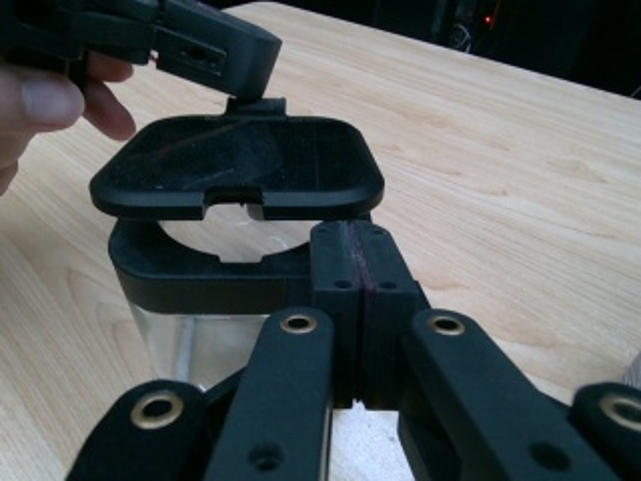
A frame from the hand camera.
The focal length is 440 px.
Tell me the distance between the camera and the collar at (187, 275).
=> about 4.2 in
In three-dimensional space, how far apart are the point at (145, 47) and the collar at (187, 275)?
=> about 3.2 in
Which has the larger distance to the camera, the point at (145, 47) or the point at (241, 109)?
=> the point at (241, 109)
Depth reading at the point at (581, 221)?
=> about 10.5 in
Compare the point at (455, 181) with the point at (591, 257): which one is closer to the camera?
=> the point at (591, 257)
Which sits further from the lens, the point at (65, 427) or the point at (603, 369)?
=> the point at (603, 369)
What is the distance between the point at (603, 369) and the point at (581, 221), measured point to point?
=> about 4.3 in
